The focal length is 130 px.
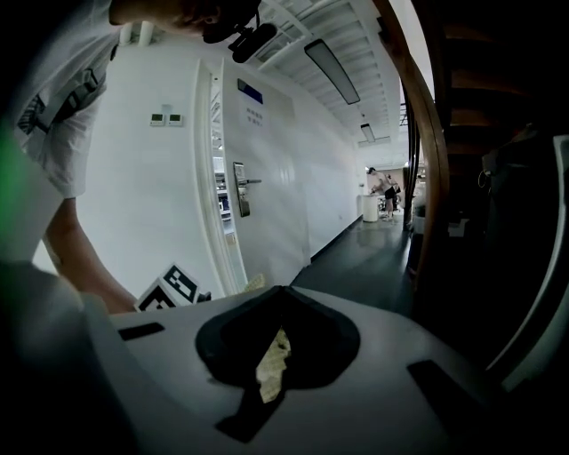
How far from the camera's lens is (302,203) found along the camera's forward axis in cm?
145.1

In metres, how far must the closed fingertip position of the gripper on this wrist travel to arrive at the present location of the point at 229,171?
0.770

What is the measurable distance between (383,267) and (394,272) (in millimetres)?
142

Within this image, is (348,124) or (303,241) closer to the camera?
(303,241)

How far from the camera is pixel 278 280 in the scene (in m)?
1.154

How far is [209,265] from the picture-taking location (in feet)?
2.659

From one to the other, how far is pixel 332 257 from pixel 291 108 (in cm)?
194.1

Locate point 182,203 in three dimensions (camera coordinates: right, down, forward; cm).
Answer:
(-60.8, -11.4, 68.2)

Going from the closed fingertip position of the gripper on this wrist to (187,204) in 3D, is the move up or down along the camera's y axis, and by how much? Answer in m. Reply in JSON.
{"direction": "up", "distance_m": 0.158}

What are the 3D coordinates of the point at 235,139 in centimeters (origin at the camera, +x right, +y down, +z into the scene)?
(-30.6, -51.8, 72.6)

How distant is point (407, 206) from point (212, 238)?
3075 millimetres

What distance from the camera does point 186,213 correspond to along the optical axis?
0.702m

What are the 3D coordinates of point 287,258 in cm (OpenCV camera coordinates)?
(3.1, 34.9, 125.9)

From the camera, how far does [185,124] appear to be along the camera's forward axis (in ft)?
2.032

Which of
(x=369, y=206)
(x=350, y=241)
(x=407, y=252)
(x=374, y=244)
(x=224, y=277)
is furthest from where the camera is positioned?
(x=369, y=206)

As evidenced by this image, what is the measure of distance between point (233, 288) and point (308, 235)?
1.015 m

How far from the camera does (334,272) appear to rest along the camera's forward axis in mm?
1415

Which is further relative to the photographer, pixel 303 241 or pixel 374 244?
pixel 374 244

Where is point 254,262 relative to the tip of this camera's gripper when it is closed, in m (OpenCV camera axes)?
(-0.202, 0.233, 0.800)

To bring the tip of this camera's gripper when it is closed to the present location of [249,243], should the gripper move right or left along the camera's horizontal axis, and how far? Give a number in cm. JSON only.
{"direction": "left", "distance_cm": 22.5}

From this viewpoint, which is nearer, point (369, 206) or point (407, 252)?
point (407, 252)

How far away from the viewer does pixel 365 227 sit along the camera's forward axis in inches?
113.01

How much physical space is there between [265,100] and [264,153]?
1.783ft

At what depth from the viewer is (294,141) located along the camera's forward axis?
1303mm

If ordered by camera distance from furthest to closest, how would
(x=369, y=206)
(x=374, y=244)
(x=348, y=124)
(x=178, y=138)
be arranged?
(x=369, y=206), (x=348, y=124), (x=374, y=244), (x=178, y=138)

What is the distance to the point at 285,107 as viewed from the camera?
117.3 centimetres

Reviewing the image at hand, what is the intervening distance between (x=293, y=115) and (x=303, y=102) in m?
0.517
